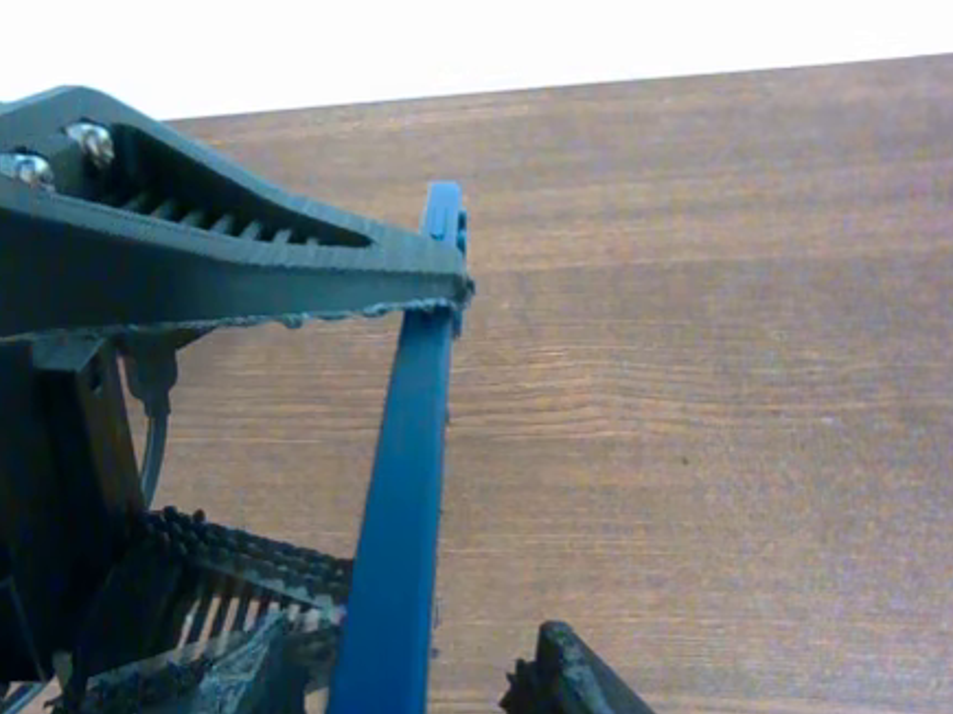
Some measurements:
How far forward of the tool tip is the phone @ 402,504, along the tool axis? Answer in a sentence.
Counting only the direction the gripper points, the phone @ 402,504 is ahead of the jaw tips by 0.7 centimeters.
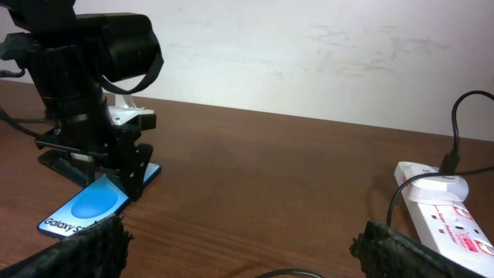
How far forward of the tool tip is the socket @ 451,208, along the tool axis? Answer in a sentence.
Counting only the direction the gripper points, the socket @ 451,208 is ahead of the jaw tips by 17.7 centimeters.
